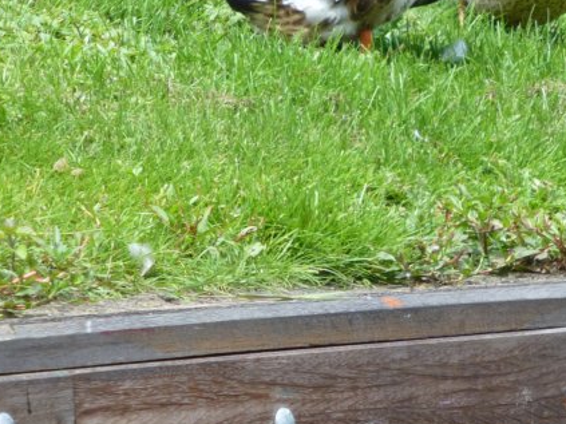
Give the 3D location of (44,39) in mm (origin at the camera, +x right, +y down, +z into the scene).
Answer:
(-742, -540, 5244)

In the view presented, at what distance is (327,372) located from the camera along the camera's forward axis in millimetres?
3069

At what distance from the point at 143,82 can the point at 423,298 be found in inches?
67.8

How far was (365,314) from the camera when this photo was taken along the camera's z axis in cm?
313

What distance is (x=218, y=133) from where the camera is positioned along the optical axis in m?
4.20

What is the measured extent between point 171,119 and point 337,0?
1.15 metres

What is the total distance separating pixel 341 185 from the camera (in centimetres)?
387

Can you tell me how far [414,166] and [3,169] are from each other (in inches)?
40.8

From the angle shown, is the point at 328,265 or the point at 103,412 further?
the point at 328,265

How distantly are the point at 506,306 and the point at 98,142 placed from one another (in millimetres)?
1240

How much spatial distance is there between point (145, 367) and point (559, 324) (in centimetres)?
89

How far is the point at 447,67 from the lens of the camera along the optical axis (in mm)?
5362

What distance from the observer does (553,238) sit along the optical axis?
377 cm

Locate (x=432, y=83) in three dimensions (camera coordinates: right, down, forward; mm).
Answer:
(449, -385, 4951)

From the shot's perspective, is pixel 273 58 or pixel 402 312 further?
pixel 273 58

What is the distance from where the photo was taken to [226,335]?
9.81 feet

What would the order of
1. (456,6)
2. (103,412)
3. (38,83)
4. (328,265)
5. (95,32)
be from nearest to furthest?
(103,412), (328,265), (38,83), (95,32), (456,6)

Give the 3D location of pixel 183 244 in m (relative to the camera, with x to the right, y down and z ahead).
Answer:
(-0.21, 0.07, 3.50)

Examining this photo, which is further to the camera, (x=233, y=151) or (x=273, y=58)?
(x=273, y=58)

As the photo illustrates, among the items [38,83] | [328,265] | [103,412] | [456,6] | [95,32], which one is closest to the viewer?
[103,412]

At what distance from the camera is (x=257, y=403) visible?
3001 mm

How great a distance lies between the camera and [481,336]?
3.22 meters

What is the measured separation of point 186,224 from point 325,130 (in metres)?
0.90
